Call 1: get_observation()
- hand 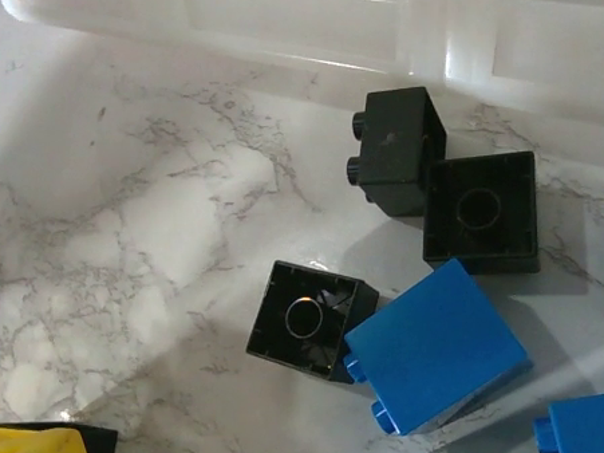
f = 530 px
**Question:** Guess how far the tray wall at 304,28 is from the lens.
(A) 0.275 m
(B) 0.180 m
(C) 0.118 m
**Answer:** B

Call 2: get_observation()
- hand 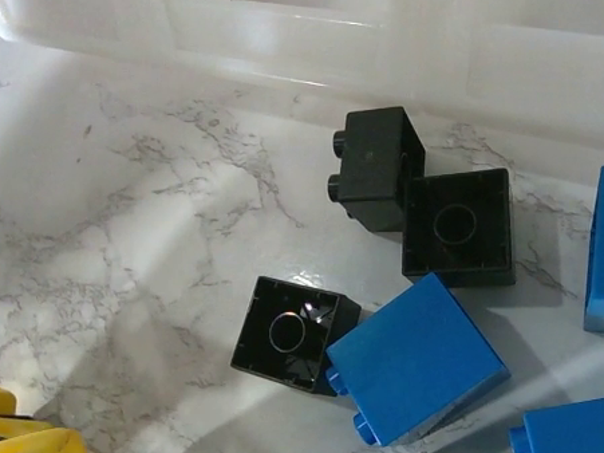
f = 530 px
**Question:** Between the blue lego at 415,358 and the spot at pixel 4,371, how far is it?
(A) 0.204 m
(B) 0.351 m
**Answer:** A

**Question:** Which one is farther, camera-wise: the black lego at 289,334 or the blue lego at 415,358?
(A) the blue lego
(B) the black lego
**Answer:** B

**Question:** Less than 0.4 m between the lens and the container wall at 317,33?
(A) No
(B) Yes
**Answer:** B

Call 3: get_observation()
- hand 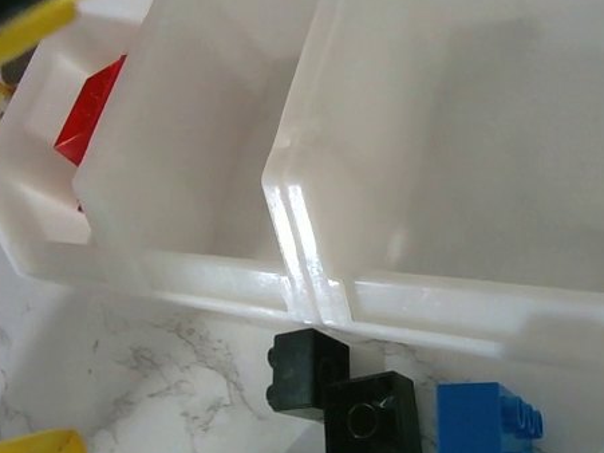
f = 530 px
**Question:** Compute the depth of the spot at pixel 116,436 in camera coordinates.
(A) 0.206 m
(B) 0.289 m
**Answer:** B

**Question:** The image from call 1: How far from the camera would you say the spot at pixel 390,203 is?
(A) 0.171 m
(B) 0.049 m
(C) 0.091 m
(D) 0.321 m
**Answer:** A

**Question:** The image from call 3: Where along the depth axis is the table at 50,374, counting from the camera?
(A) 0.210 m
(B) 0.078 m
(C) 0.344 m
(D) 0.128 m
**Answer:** C

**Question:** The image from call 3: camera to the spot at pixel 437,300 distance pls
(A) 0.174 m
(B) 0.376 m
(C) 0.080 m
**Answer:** A

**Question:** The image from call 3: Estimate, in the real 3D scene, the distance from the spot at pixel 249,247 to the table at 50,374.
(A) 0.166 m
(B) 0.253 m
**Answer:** A

